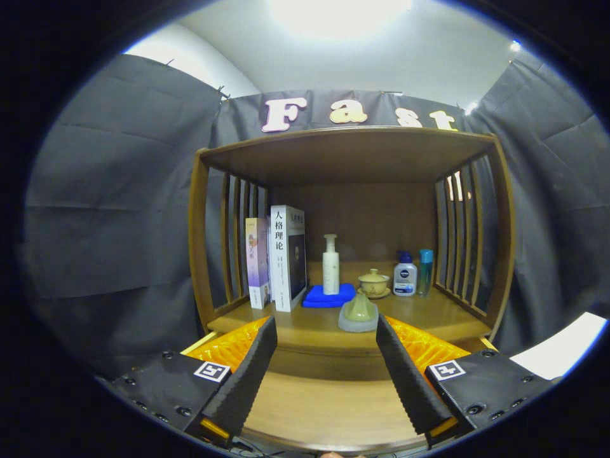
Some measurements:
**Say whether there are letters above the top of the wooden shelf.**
Yes, there are.

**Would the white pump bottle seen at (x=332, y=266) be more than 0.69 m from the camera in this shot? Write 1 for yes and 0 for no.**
0

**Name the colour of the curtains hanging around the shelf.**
Dark grey

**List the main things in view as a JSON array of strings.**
["wooden shelf", "books", "pump bottle", "folded cloth", "lidded bowl", "white and blue bottle", "teal bottle", "decorative letters", "dark curtains", "gripper jaws"]

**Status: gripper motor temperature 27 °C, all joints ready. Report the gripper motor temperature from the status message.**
27 °C

